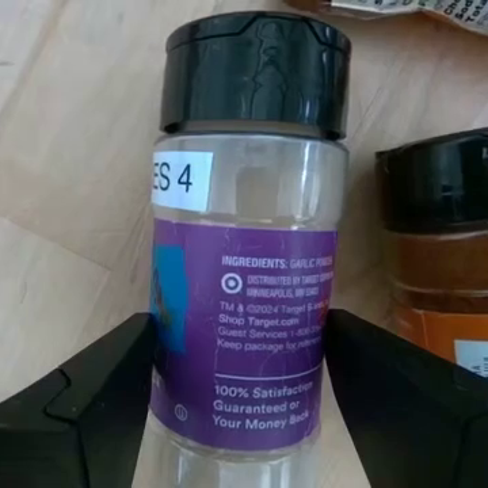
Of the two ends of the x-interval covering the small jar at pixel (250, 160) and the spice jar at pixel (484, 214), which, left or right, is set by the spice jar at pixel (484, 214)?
right
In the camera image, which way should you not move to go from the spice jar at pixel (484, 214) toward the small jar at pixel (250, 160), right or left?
right
